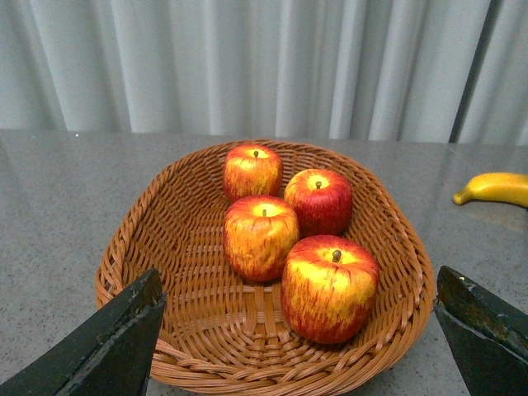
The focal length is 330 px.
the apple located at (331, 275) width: 60 mm
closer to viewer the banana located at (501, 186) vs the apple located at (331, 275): the apple
